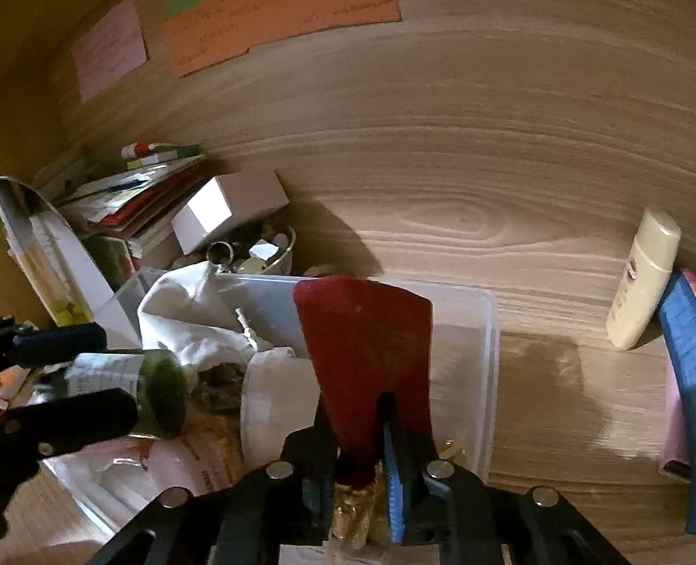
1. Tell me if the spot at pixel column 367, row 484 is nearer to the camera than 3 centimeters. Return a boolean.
false
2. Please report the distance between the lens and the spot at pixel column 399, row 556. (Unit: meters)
around 0.123 meters
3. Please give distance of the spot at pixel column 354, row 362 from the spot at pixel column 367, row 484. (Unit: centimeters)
around 3.8 centimeters
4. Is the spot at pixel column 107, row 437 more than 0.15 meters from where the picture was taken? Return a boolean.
false
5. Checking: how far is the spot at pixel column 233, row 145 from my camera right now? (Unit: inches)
around 10.8 inches
